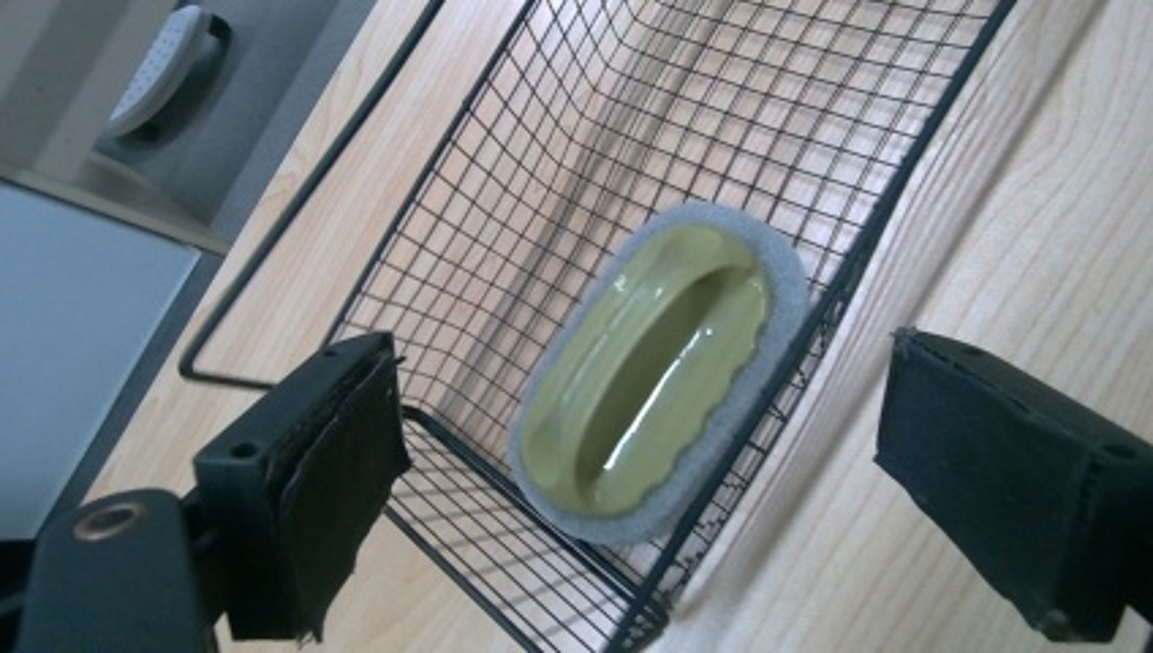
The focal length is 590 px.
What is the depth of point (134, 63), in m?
1.02
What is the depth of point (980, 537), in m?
0.08
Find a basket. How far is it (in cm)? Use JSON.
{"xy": [762, 107], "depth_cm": 25.1}
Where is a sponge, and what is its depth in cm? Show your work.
Location: (659, 360)
Endpoints: (554, 523), (755, 222)
Apparent size = √((755 - 554)² + (523 - 222)²) = 362 px
Physical size ≈ 12.9 cm
Depth = focal length · physical size / apparent size = 590 · 12.9 / 362 = 21.0 cm
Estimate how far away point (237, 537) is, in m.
0.06
